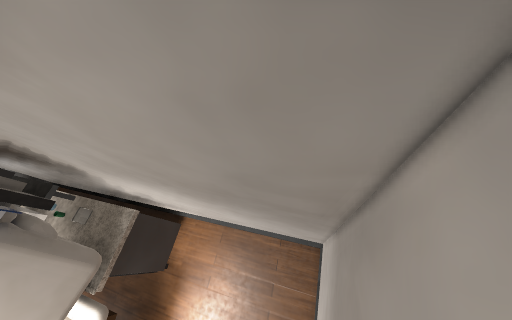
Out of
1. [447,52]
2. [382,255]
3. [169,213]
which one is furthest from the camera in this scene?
[169,213]

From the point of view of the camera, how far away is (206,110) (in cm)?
30.9

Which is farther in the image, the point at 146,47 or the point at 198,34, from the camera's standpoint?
the point at 146,47

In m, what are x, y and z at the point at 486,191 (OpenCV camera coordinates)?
(0.190, 0.026, 0.155)

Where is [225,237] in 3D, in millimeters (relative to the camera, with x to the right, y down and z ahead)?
(-410, 1042, 2535)

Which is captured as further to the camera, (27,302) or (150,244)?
(150,244)

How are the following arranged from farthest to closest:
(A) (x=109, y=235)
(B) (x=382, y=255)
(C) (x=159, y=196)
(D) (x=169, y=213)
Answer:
(D) (x=169, y=213) → (A) (x=109, y=235) → (C) (x=159, y=196) → (B) (x=382, y=255)

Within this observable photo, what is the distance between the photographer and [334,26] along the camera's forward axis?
15.8 cm

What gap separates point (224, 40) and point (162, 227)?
8.731ft

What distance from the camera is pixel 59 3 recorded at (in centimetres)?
19.7

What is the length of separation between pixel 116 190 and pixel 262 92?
93.85 inches

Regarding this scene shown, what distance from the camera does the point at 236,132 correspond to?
35.1cm

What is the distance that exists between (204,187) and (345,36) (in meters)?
0.793

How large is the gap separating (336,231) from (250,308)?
1.708 metres

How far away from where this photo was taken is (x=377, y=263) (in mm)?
384

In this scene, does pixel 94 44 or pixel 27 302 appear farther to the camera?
pixel 27 302

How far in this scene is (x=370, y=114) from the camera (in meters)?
0.236

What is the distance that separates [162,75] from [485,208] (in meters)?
0.367

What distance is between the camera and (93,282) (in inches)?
68.06

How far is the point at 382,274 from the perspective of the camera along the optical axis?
352 mm

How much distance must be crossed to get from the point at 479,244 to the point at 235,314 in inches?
102.82

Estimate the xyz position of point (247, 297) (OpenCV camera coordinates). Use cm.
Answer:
(-9.8, 158.0, 216.7)

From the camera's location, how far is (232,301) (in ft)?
7.170
